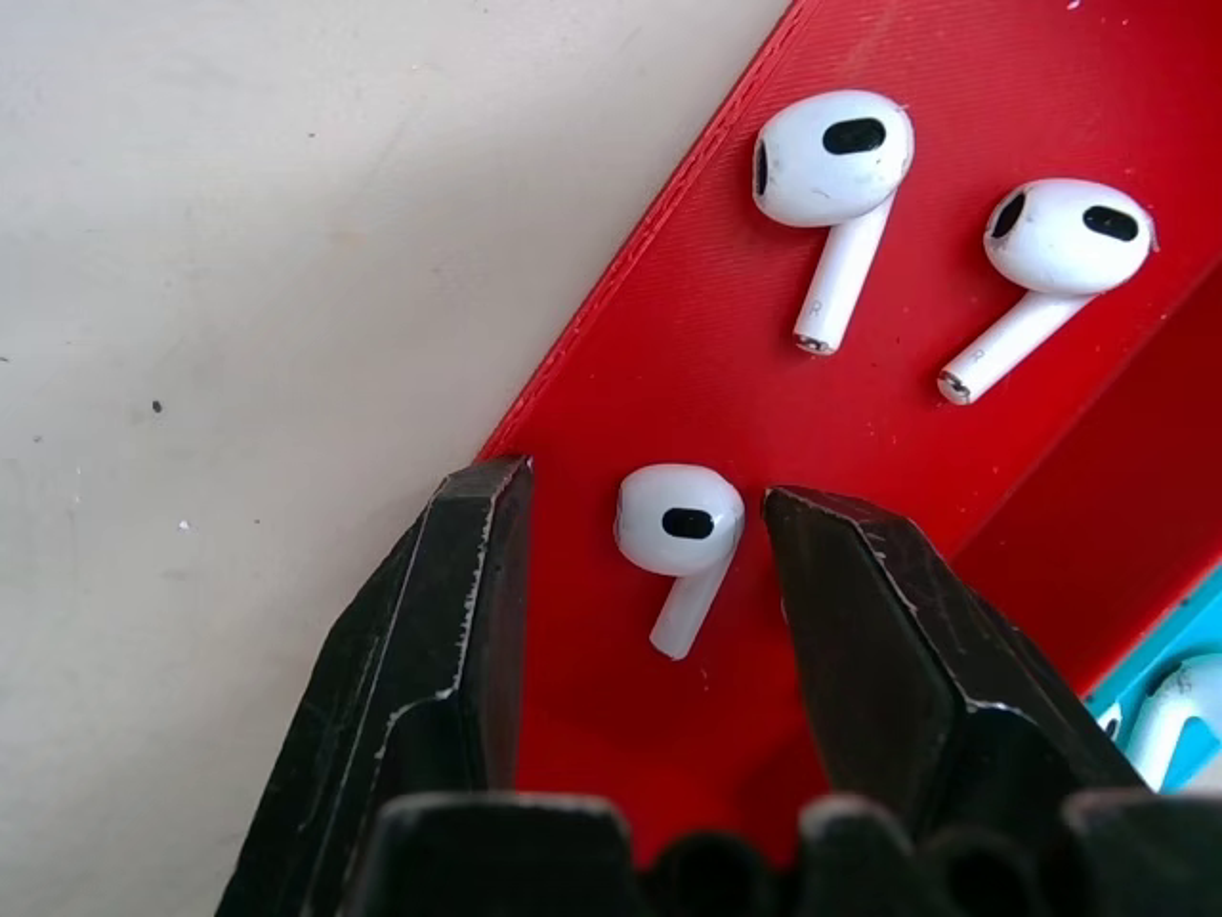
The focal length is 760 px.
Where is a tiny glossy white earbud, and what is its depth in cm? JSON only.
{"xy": [680, 514], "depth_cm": 9.5}
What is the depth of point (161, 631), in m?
0.104
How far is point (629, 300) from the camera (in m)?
0.096
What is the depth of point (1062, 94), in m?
0.094
